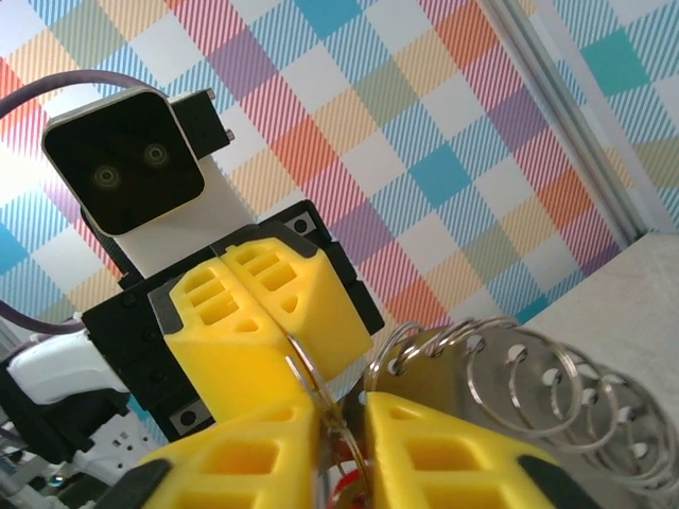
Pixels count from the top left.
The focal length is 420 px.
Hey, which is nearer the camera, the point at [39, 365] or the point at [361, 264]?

the point at [39, 365]

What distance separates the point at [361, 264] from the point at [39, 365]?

roughly 50.1 cm

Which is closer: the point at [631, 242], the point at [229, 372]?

the point at [229, 372]

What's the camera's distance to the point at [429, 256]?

roughly 76.4 cm

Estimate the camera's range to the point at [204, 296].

roughly 13.0 cm

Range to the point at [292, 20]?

roughly 69.1 cm

